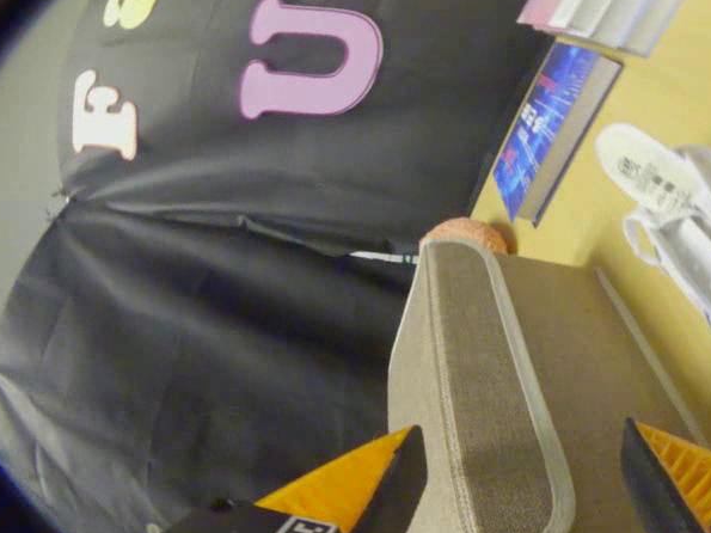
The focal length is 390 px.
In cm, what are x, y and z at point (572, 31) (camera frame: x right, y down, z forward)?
(19.1, -29.5, 30.0)

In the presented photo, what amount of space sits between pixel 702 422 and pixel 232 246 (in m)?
1.036

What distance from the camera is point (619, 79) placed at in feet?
1.072

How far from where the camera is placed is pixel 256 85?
818 mm

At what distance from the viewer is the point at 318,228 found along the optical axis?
1.060m

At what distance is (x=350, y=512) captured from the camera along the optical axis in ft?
0.289

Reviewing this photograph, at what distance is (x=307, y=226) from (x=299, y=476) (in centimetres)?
69.2

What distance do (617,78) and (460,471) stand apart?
46.8 centimetres

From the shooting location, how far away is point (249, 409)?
0.707m

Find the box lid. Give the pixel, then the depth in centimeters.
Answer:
[492, 399], 18.1 centimeters

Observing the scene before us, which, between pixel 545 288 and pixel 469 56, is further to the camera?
pixel 469 56

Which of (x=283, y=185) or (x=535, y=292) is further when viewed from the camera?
(x=283, y=185)

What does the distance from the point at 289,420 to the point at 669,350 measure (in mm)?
669

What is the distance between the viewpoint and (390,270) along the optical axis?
1.023 m

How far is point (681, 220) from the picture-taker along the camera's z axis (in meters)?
0.151

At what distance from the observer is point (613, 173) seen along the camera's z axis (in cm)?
18.6

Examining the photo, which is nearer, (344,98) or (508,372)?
(508,372)

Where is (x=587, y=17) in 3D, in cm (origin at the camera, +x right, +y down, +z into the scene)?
(19.5, -30.6, 27.7)
